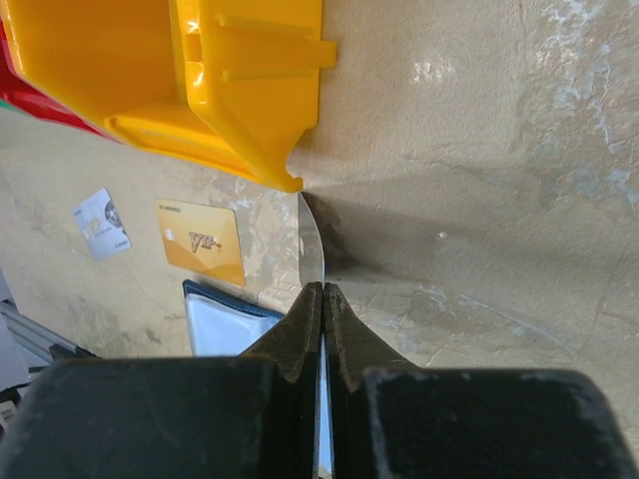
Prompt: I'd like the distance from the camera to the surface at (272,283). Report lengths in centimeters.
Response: Around 24.5 centimeters.

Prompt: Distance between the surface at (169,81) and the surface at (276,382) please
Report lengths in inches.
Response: Just about 9.1 inches.

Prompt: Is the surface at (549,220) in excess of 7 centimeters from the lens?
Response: Yes.

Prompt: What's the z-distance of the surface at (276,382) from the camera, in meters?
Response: That's 0.040 meters.

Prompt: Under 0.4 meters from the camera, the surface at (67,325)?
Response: No.

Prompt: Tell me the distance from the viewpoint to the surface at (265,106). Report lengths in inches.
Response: The surface at (265,106) sits about 5.5 inches away.

